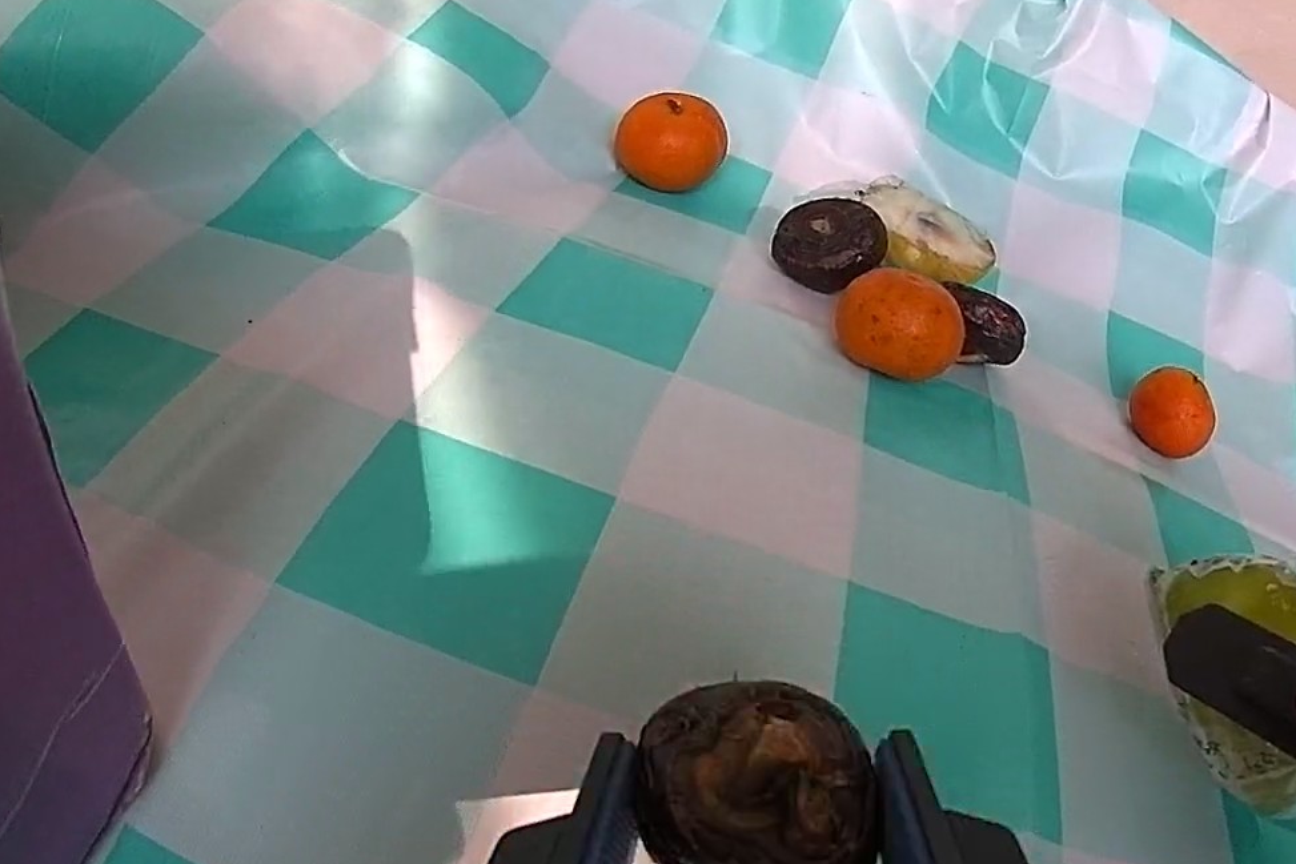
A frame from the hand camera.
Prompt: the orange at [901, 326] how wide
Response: 4.2 cm

